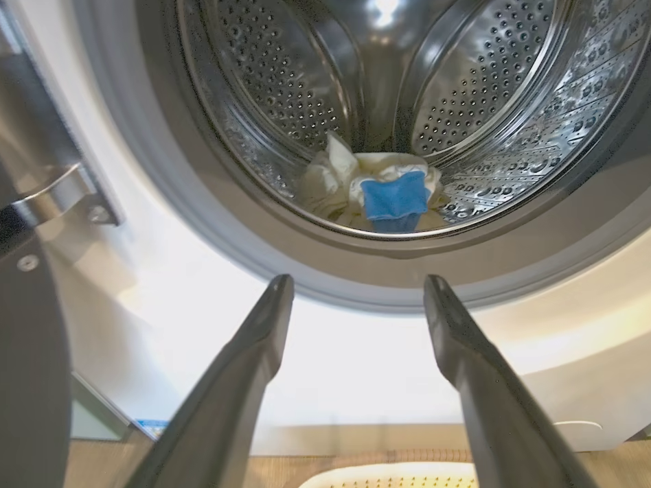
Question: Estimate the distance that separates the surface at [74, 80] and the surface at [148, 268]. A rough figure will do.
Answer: 11 cm

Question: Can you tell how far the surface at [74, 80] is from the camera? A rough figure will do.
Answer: 15 cm

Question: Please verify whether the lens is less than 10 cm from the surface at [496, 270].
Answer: nope

